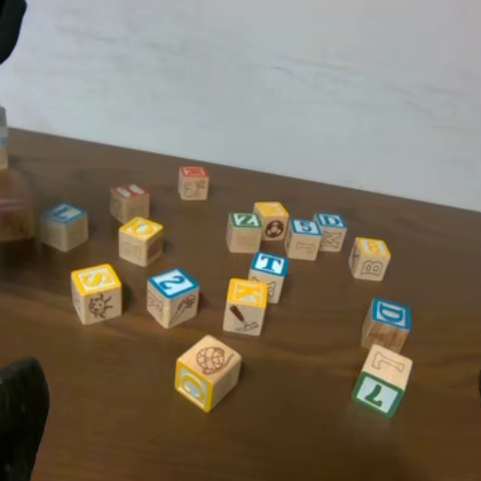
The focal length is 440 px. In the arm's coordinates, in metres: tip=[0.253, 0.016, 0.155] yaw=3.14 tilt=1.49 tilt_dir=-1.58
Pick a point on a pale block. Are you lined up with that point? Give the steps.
Pale block: pixel (95, 282)
Going straight down, the gripper lands: below the picture
Gap right in the picture ~ -0.107 m
Gap up in the picture ~ 0.196 m
Picture right, in the arm's axes = (cos(yaw), sin(yaw)) = (cos(3.14), sin(3.14)) = (-1.000, 0.002)
Picture up, in the arm's axes = (-sin(yaw), cos(yaw)) = (-0.002, -1.000)
Move = gap right * picture right + gap up * picture up = -0.107 * (-1.000, 0.002) + 0.196 * (-0.002, -1.000) = (0.107, -0.196) m
New position = tip + move = (0.253, 0.016) + (0.107, -0.196) = (0.360, -0.180) m
Distance to move = sqrt(0.107**2 + (-0.196)**2) = 0.223 m
Lined up (within 0.02 m)? 0.223 >= 0.02, so no
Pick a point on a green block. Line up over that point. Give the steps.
Green block: pixel (377, 394)
Going straight down, the gripper lands: below the picture
Gap right in the picture ~ 0.099 m
Gap up in the picture ~ 0.140 m
Picture right, in the arm's axes = (cos(yaw), sin(yaw)) = (cos(3.14), sin(3.14)) = (-1.000, 0.002)
Picture up, in the arm's axes = (-sin(yaw), cos(yaw)) = (-0.002, -1.000)
Move = gap right * picture right + gap up * picture up = 0.099 * (-1.000, 0.002) + 0.140 * (-0.002, -1.000) = (-0.099, -0.140) m
New position = tip + move = (0.253, 0.016) + (-0.099, -0.140) = (0.154, -0.124) m
Distance to move = sqrt((-0.099)**2 + (-0.140)**2) = 0.171 m
Lined up before the move (within 0.02 m)? 0.171 >= 0.02, so no
